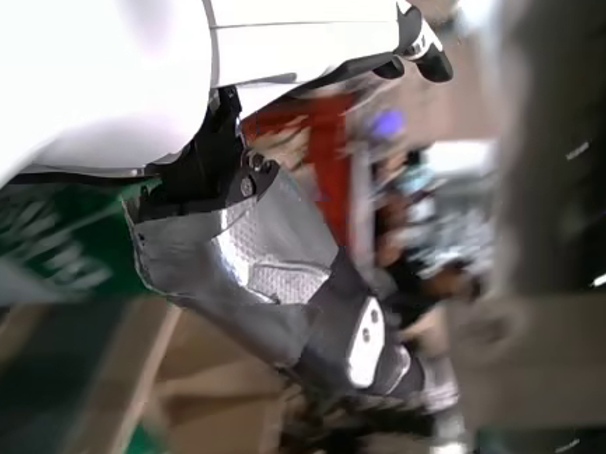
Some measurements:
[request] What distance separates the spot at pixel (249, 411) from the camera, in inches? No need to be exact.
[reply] I'd estimate 18 in.
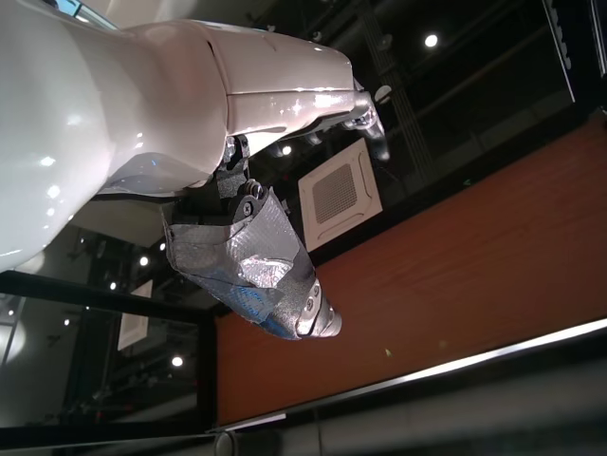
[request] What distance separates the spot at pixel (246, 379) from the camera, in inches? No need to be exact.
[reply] I'd estimate 34 in.
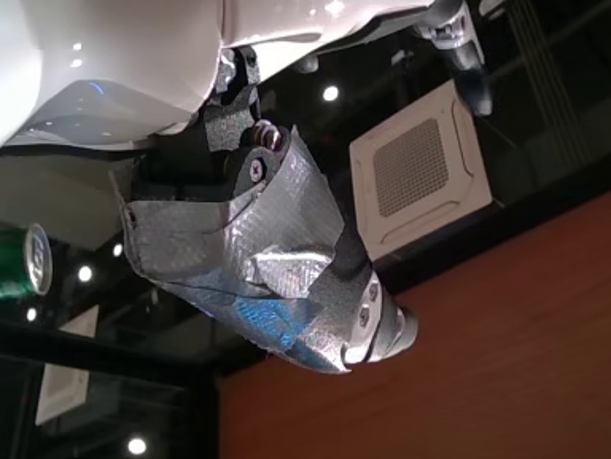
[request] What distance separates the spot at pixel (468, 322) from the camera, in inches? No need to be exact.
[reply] I'd estimate 28 in.
